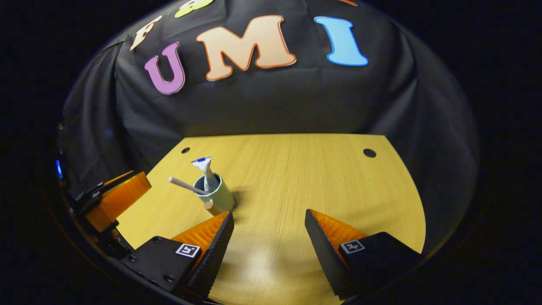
1. I'd like the distance from the camera to the cup at x=215, y=193. [meters] Round it. Tell me briefly.
Roughly 0.27m.
2. Identify whichever of the toothbrush at x=183, y=185 and point x=284, y=169 lies farther from the camera. Answer in a sentence.
Point x=284, y=169 is the farther one.
3. What's the spatial distance between the toothbrush at x=183, y=185 and the cup at x=215, y=193, in meters? Round it. Tell me briefly.
About 0.07m apart.
4. How far away does point x=272, y=200 sit from the point where this was shot, in meters? Round it. Answer in a sentence.
That's 0.35m.
5. Estimate the camera's range to point x=257, y=156. [meters] Round it. Tell me briefly.
Roughly 0.52m from the viewpoint.
6. Need the farther of point x=255, y=261 and point x=218, y=148 from the camera. Answer in a sentence.
My answer is point x=218, y=148.
